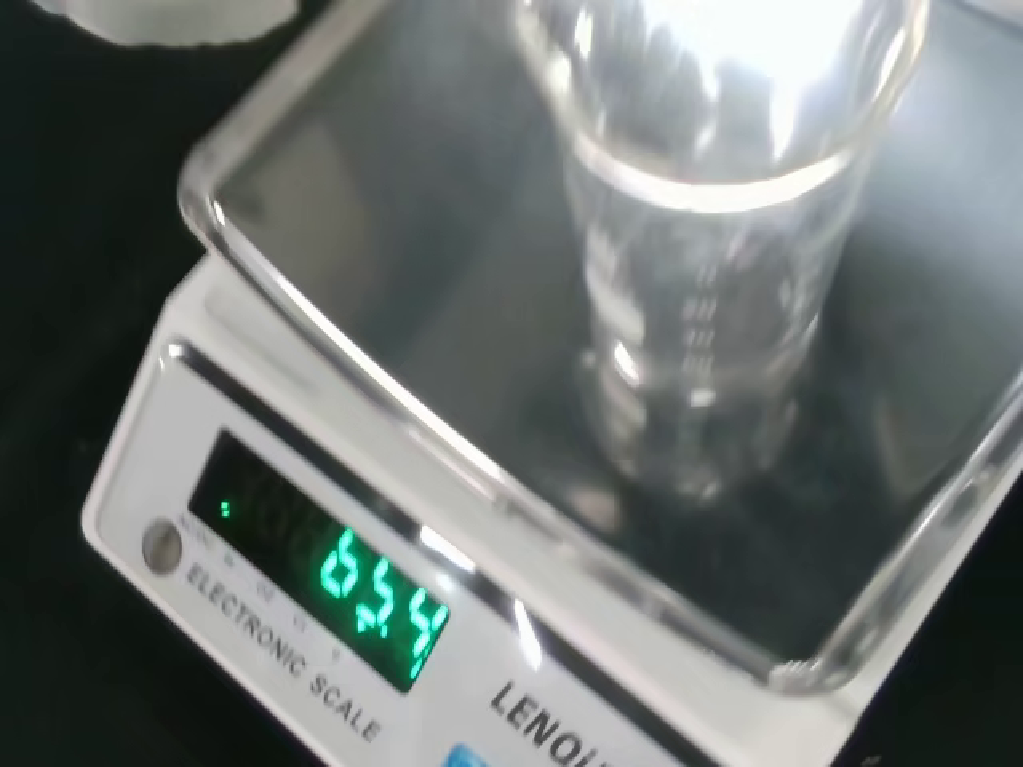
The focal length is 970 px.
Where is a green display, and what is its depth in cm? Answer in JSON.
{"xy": [349, 587], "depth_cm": 23.6}
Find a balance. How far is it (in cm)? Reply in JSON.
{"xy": [357, 486], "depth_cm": 23.2}
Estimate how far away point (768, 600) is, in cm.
19.0
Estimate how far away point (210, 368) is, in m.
0.246
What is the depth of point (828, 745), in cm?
19.5
